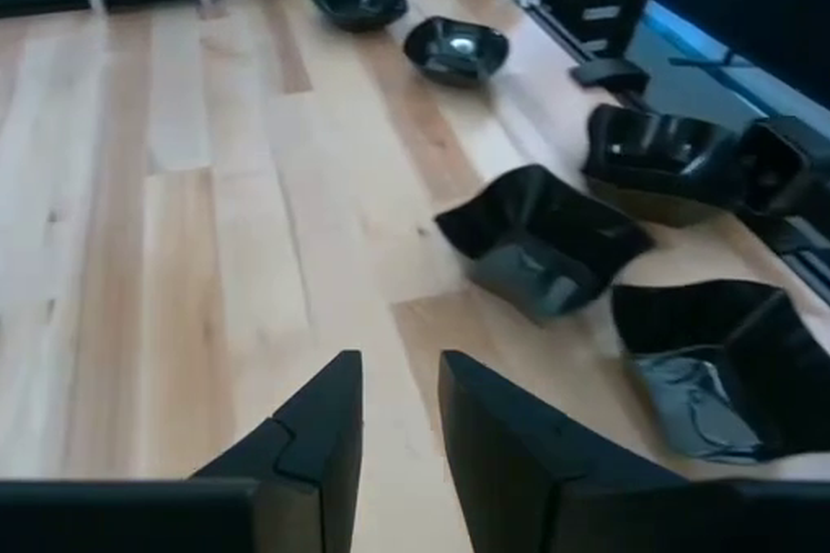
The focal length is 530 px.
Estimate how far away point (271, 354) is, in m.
0.266
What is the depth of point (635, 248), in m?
0.272
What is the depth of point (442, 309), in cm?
28.4
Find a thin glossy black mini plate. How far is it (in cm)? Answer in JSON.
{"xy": [662, 167], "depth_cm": 35.4}
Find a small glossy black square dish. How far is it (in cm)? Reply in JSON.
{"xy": [755, 397], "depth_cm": 24.5}
